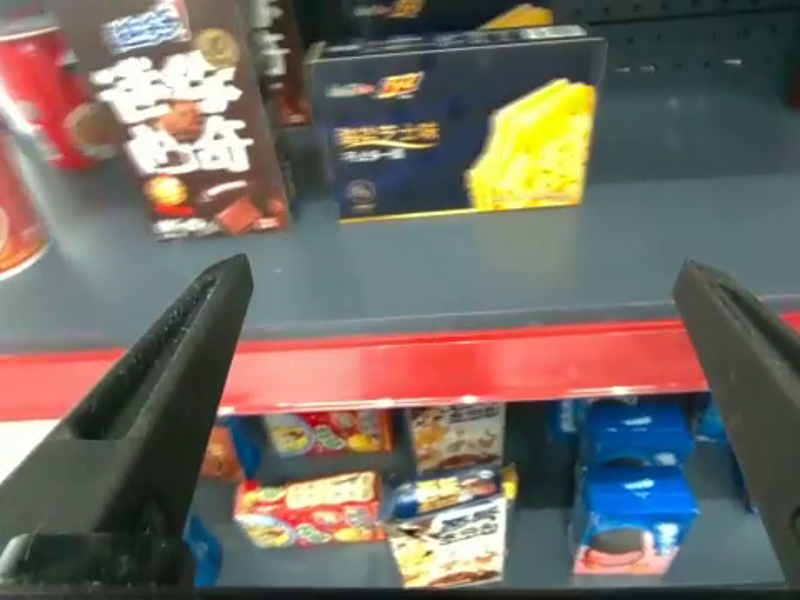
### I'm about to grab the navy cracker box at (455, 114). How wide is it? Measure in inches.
approx. 4.0 inches

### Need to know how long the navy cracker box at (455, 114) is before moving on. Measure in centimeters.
approx. 16.0 centimeters

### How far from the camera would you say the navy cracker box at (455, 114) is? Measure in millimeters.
approx. 311 millimeters

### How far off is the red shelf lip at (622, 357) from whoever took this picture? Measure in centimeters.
approx. 28.5 centimeters

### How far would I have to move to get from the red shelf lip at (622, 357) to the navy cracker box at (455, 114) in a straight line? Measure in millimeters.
approx. 161 millimeters

